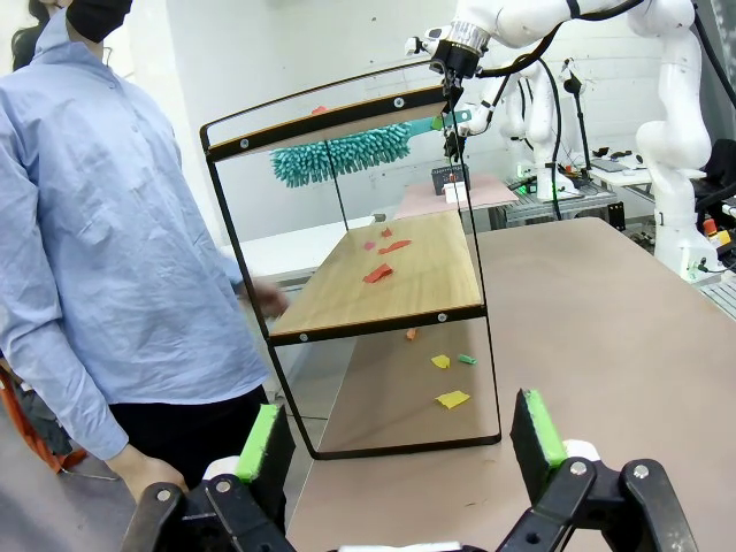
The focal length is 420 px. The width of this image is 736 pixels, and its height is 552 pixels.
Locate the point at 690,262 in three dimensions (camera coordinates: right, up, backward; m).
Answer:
(0.788, 0.048, -0.802)

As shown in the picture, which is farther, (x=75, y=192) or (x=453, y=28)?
(x=453, y=28)

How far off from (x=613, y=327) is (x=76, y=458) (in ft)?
9.718

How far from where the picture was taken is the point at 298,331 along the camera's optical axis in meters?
0.377

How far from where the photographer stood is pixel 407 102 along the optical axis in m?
0.289

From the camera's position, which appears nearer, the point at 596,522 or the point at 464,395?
the point at 596,522

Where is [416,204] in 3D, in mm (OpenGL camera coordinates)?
(258, 417, -2182)

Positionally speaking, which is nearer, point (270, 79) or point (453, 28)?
point (453, 28)

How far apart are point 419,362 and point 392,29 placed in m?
3.372

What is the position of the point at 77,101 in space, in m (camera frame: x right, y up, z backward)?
(-0.401, 0.249, -0.435)

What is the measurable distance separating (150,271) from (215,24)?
228.0cm

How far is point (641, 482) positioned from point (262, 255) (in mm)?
1499

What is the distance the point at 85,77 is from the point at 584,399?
0.798m

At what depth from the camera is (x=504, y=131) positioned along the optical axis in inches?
104.20

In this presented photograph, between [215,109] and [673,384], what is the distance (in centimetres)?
232.1

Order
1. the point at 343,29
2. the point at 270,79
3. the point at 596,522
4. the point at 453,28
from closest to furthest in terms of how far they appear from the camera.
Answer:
the point at 596,522
the point at 453,28
the point at 270,79
the point at 343,29

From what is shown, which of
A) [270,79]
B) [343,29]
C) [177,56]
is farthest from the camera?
[343,29]

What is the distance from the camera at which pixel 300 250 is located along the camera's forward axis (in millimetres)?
1431

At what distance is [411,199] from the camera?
7.696 feet

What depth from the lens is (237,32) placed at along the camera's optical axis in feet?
7.745

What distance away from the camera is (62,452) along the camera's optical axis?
182.0cm

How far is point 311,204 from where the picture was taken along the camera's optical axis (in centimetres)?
334.5

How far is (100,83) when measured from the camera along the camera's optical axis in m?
0.489
